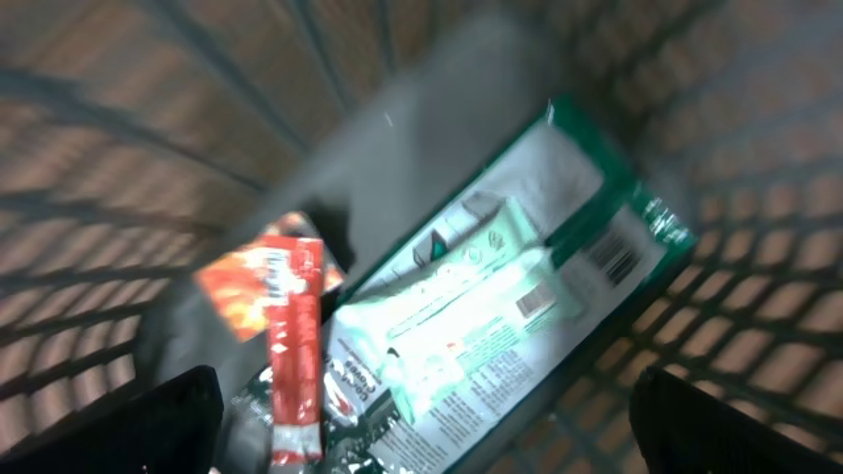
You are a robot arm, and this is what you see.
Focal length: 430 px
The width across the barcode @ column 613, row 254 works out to 1.2 inches.
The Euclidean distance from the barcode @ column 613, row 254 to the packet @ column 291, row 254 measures 8.3 inches.
